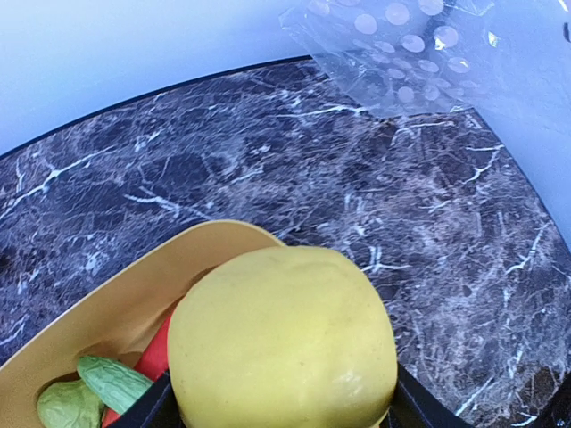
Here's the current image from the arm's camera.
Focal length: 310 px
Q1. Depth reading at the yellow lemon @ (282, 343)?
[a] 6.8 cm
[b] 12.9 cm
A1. a

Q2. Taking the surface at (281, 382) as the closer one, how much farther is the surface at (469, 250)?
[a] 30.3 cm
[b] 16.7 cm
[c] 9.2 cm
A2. a

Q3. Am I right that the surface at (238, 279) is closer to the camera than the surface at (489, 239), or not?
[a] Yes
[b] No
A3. a

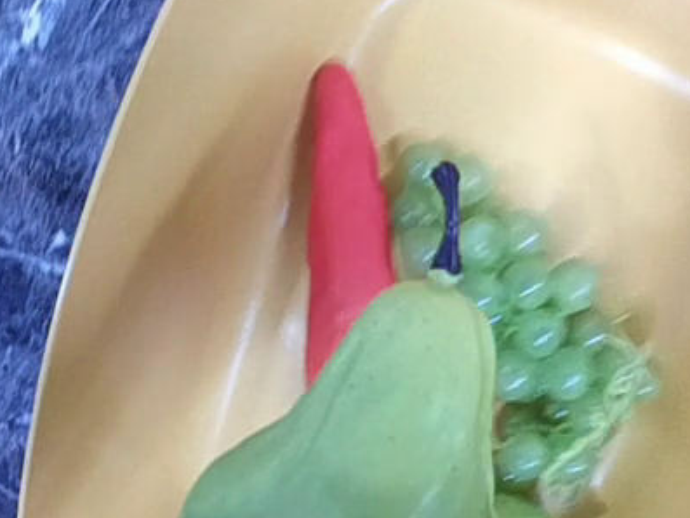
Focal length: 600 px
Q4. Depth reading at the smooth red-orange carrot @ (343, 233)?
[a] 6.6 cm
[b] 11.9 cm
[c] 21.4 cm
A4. c

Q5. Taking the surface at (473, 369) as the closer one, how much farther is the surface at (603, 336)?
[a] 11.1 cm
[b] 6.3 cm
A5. a

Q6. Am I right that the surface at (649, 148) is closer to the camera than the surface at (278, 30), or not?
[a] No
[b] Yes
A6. a

